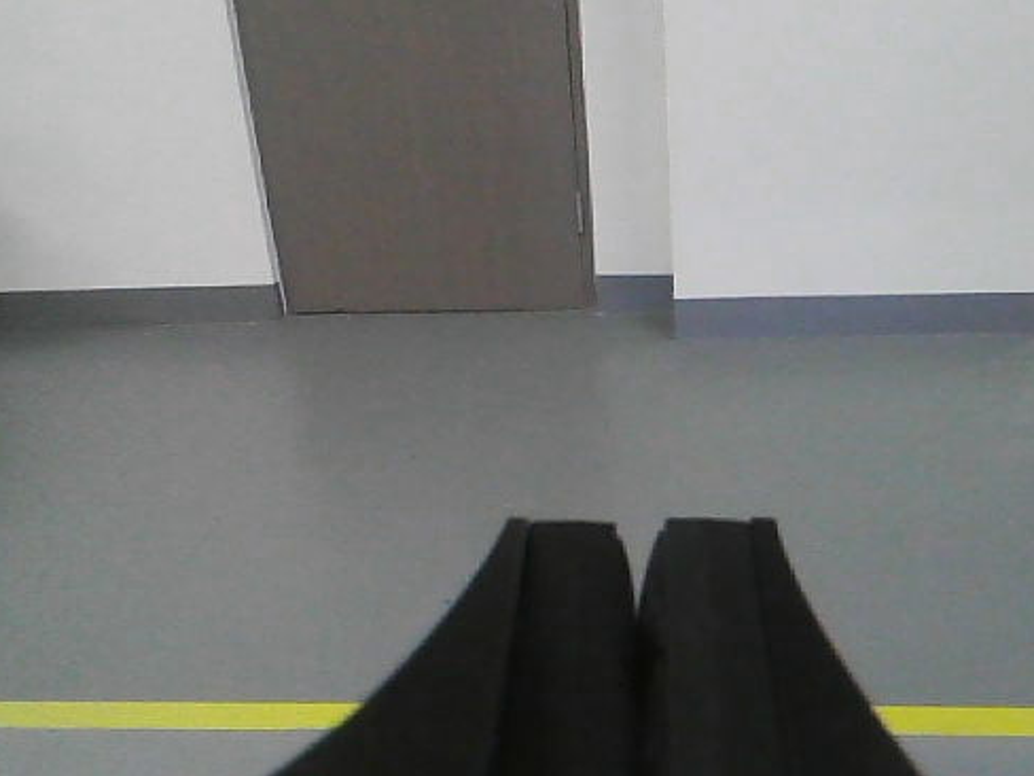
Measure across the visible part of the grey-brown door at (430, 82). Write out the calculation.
Physical span ≈ 89.0 cm
Edge pixels: (251, 93), (579, 74)
Apparent span = √((579 − 251)² + (93 − 74)²) = 329 px
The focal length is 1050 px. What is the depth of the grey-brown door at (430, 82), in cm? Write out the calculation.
Depth = focal length × physical span / apparent span = 1050 × 89.0 / 329 = 284.0 cm
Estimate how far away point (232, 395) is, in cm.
253.2
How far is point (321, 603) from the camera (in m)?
1.691
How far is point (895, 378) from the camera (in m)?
2.437
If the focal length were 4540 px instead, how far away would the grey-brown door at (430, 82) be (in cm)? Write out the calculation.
Depth = focal length × physical span / apparent span = 4540 × 89.0 / 329 = 1228.1 cm
